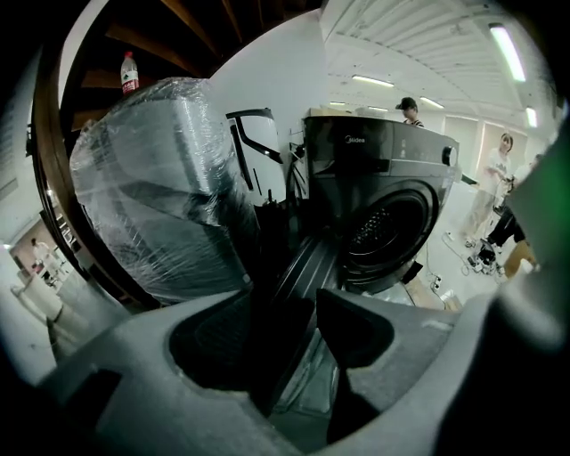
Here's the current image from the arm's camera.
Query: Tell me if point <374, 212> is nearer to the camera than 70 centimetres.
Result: yes
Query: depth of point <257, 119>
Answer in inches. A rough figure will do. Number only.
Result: 35
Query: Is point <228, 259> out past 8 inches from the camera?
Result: yes
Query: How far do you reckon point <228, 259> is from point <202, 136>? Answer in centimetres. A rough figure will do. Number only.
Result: 42
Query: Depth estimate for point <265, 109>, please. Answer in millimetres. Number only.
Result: 919
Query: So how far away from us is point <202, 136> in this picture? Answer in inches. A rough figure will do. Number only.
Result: 13
